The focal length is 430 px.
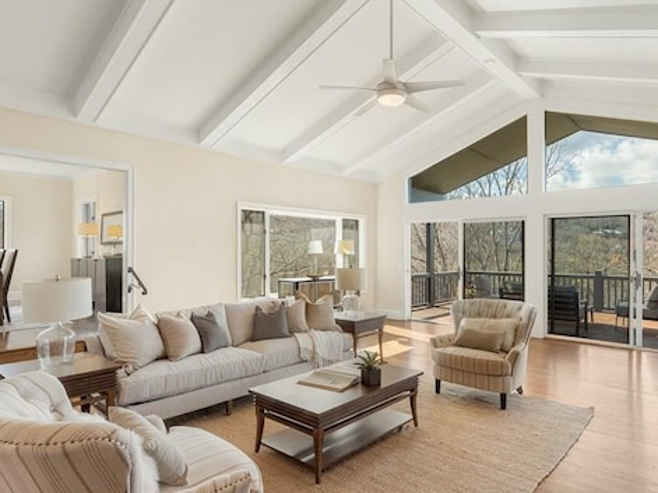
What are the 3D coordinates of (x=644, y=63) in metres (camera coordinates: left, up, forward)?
(-3.73, 2.16, 4.90)

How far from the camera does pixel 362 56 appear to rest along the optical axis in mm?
5199

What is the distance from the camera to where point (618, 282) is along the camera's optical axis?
6101 millimetres

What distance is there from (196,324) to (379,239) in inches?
218

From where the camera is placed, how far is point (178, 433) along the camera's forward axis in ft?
7.70

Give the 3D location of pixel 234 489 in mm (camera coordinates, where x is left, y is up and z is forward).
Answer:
(352, -911, 1659)

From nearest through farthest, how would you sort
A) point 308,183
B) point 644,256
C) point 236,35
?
point 236,35 < point 644,256 < point 308,183

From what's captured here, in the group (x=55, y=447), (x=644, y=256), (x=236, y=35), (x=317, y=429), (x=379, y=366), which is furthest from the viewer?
(x=644, y=256)

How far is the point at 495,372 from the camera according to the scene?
12.2ft

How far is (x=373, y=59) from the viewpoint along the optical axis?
531 cm

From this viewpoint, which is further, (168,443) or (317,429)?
(317,429)

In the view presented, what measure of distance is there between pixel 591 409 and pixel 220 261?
4.96m

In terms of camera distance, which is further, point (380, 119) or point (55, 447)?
point (380, 119)

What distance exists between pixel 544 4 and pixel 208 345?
4.55m

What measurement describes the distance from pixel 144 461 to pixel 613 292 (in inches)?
261

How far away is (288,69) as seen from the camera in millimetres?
4840

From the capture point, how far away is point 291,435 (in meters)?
3.18

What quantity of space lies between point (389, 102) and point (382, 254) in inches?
217

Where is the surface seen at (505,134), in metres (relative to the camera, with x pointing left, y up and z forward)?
(-3.07, 1.94, 7.36)

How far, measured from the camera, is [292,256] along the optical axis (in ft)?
25.4

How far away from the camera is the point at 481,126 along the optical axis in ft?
24.7

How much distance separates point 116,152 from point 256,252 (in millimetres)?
2480
